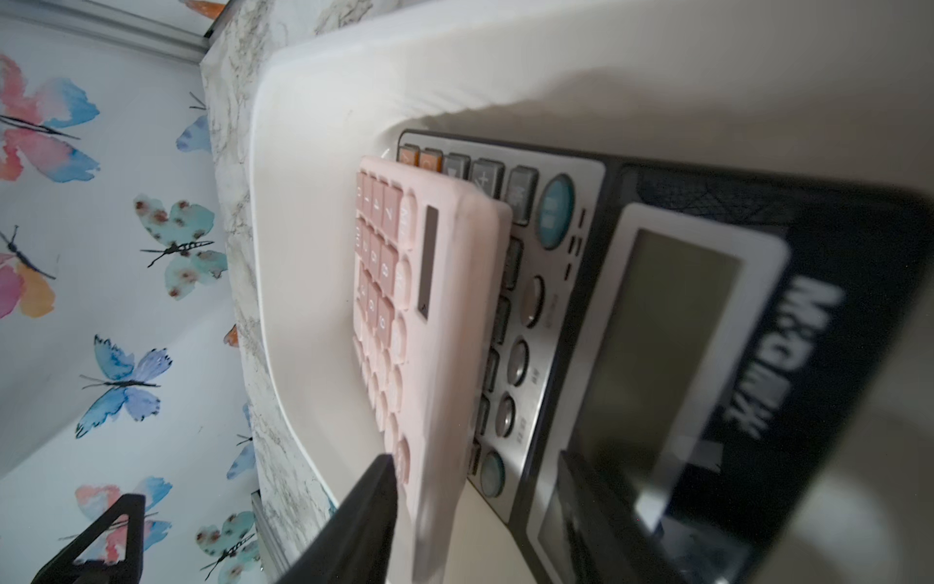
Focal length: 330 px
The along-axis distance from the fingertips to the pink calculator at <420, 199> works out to 3.9 centimeters.
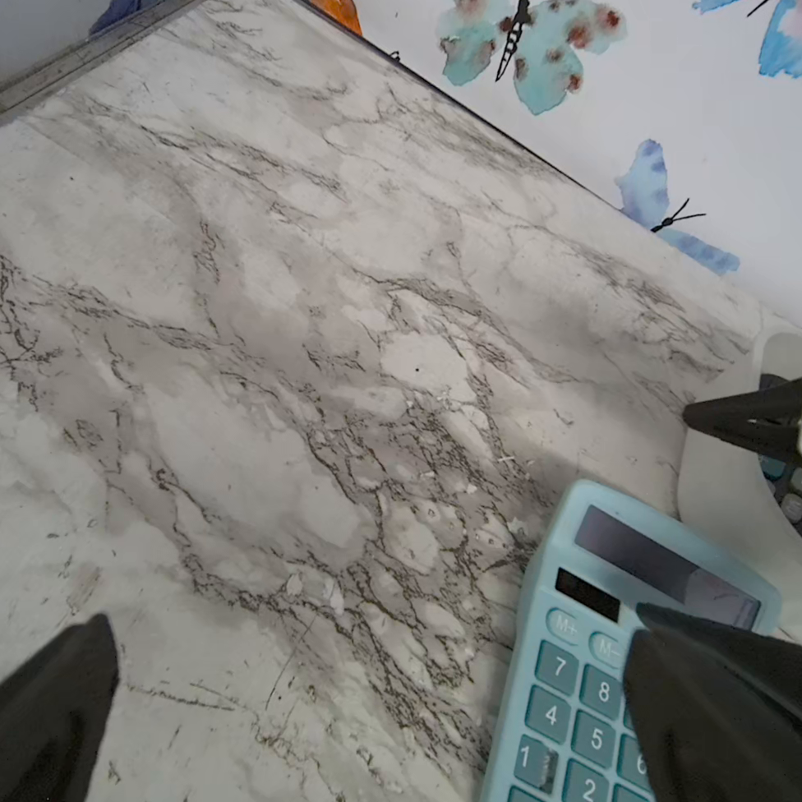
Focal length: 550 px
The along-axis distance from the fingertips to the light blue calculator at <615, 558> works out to 12.2 centimeters.
